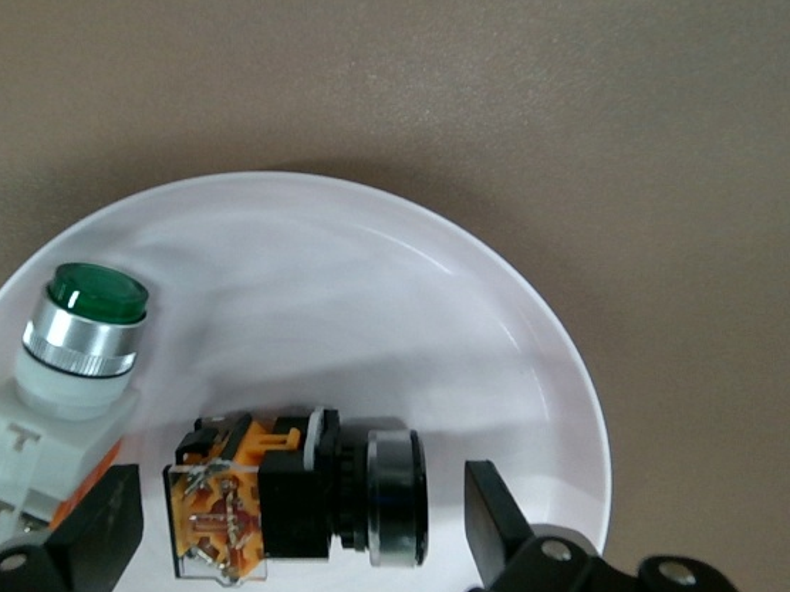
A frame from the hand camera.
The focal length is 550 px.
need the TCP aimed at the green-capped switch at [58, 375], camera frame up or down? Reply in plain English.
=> Go up.
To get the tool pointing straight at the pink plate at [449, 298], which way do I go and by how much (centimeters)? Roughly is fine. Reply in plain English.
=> Shift it 4 cm to the right and 5 cm up.
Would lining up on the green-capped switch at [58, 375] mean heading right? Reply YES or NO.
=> NO.
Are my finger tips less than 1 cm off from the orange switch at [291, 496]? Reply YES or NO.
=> NO.
